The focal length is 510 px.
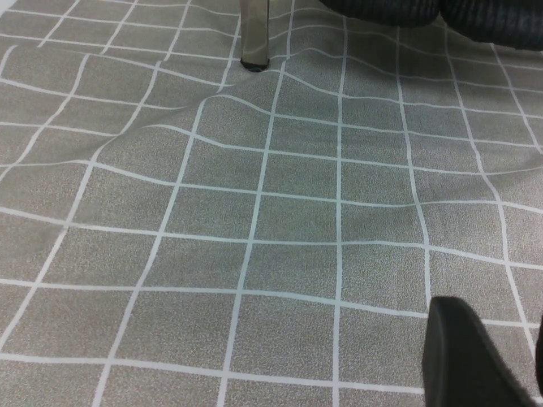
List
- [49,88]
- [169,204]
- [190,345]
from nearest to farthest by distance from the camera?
[190,345] < [169,204] < [49,88]

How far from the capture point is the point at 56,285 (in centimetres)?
29.7

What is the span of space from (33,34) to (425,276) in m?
0.43

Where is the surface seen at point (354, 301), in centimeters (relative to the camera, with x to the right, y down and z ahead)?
(4.9, 5.8, 29.7)

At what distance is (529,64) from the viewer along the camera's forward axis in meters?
0.55

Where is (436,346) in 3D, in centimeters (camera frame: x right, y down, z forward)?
(3.3, 2.9, 10.0)

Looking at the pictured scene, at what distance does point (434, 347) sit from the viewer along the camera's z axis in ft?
0.33

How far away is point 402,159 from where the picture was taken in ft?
1.34

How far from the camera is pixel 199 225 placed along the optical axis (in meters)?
0.34

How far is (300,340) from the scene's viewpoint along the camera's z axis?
277 millimetres

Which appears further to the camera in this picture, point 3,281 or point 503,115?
point 503,115

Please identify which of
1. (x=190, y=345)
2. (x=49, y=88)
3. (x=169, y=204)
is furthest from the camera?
(x=49, y=88)

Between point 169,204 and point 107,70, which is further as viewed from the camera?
point 107,70

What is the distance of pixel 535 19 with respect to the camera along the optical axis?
417 millimetres

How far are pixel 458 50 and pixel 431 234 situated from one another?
0.29 meters

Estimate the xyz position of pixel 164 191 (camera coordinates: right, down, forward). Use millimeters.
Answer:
(-73, -8, 358)

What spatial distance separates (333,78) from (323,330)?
0.27 metres

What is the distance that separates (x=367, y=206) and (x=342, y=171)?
4.0cm

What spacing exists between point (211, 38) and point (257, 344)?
362mm

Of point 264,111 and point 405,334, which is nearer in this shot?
point 405,334

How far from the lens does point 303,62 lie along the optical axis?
486 mm

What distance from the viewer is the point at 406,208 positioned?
1.187 ft

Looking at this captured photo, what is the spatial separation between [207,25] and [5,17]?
0.634 ft
